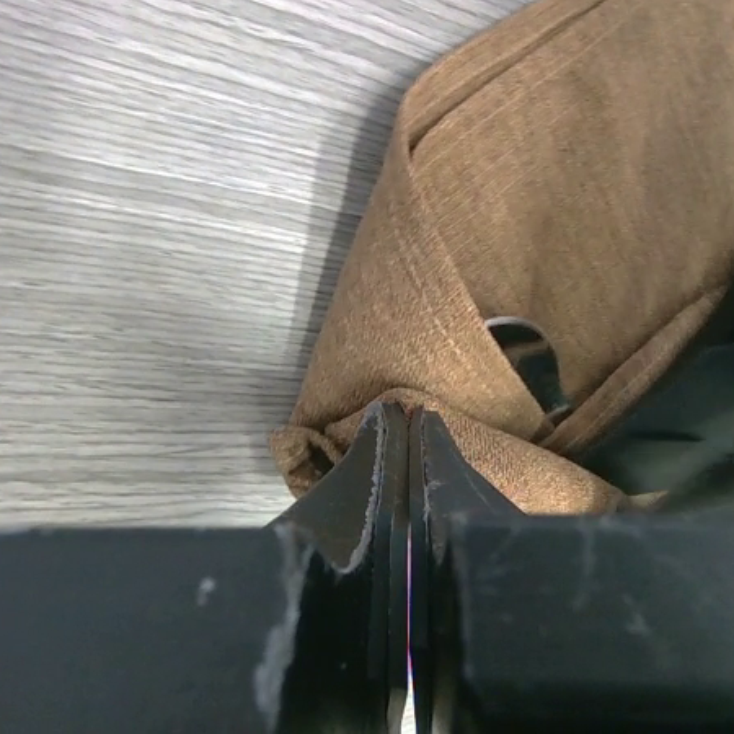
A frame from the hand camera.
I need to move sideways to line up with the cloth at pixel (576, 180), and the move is 5.4 centimeters to the right.
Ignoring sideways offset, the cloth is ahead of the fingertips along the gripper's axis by 9.0 centimeters.
